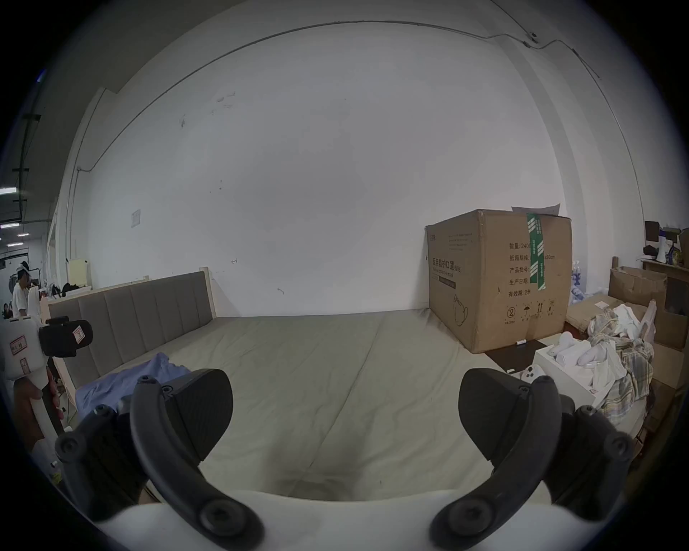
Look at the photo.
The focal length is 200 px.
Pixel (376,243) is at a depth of 1192 millimetres.
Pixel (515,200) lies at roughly 1047 millimetres from the camera.
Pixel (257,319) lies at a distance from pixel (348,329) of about 637 millimetres.
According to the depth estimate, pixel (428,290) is 1198 millimetres from the camera.
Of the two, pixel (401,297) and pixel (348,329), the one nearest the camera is pixel (348,329).
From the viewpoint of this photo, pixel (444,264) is 910 millimetres away.
